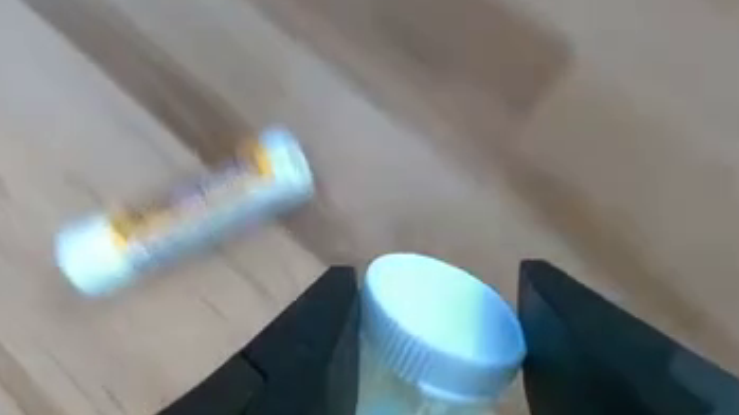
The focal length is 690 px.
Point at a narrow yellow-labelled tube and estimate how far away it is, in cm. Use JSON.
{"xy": [187, 212], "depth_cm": 19.0}
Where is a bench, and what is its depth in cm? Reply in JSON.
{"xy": [704, 89], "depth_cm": 17.0}
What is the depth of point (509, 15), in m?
0.180
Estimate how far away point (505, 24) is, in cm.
18.1
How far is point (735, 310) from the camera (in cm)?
16.7
